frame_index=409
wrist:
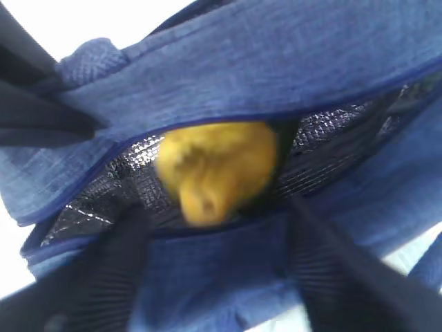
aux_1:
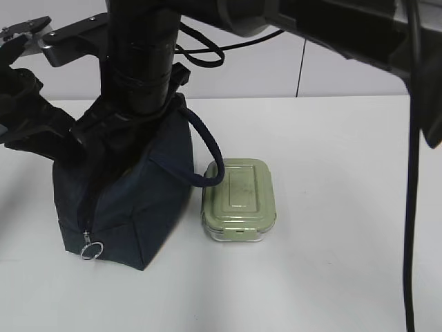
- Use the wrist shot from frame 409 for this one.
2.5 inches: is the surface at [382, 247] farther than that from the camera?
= Yep
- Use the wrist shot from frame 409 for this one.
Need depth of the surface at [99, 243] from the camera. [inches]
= 3.5
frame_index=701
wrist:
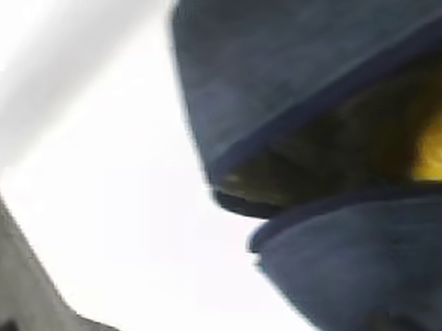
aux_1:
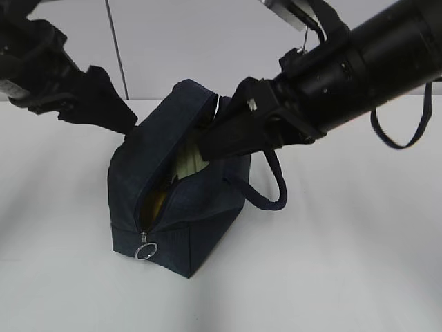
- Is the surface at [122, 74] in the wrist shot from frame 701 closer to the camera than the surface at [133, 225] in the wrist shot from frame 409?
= Nope
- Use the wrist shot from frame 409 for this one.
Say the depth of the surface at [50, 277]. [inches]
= 2.9
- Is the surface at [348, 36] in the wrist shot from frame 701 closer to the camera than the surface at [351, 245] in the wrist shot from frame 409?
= Nope
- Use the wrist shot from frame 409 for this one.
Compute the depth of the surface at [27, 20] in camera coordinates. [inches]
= 11.7
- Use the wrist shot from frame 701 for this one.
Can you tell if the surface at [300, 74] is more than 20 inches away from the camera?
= Nope
